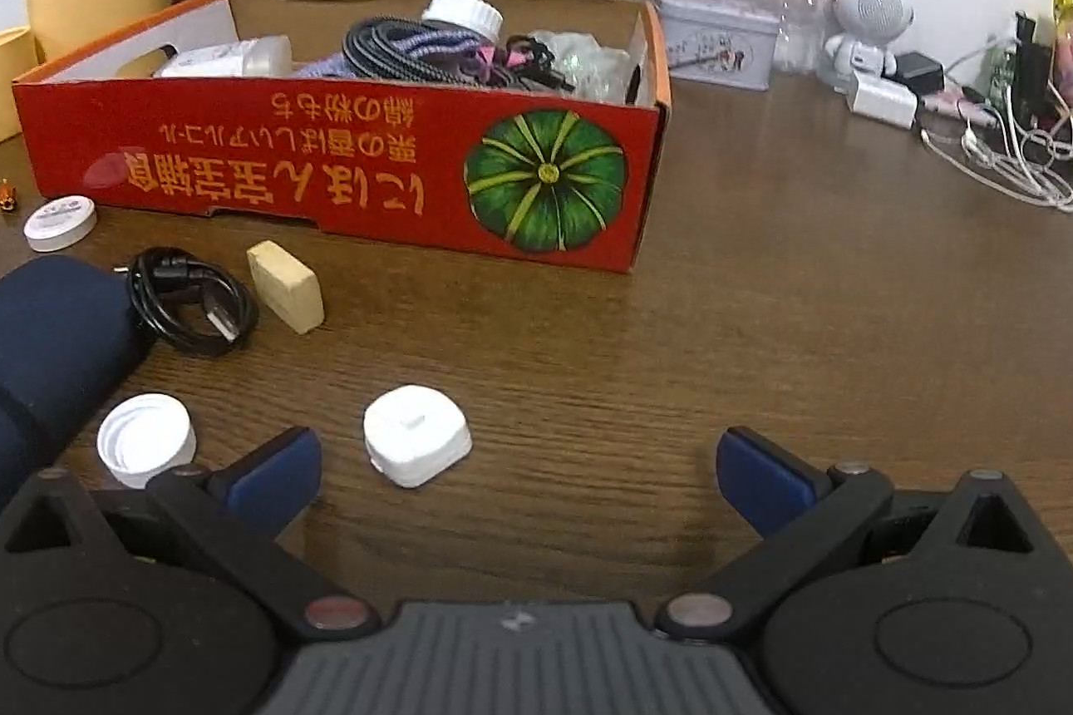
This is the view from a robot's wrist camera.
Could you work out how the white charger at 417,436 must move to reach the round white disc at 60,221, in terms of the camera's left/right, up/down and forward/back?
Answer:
Left: 0.195 m, then up: 0.069 m, then forward: 0.081 m
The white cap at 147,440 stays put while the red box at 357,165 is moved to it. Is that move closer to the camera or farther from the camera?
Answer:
Closer
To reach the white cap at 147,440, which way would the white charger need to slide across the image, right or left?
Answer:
Left
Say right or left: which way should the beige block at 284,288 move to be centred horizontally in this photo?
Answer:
Right
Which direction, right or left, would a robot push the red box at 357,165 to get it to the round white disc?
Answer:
Left
